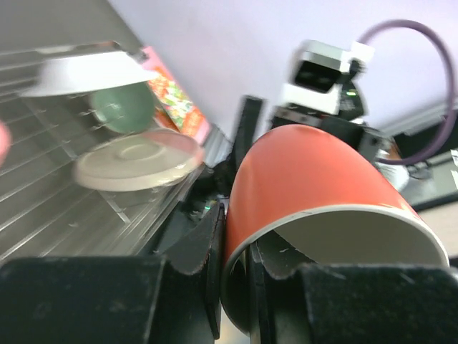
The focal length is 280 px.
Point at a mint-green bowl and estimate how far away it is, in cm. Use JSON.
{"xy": [123, 107], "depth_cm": 56.9}
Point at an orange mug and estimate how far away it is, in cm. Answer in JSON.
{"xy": [304, 186], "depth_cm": 9.2}
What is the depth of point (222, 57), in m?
0.833
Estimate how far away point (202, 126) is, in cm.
87.5
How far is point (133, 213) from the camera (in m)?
0.556
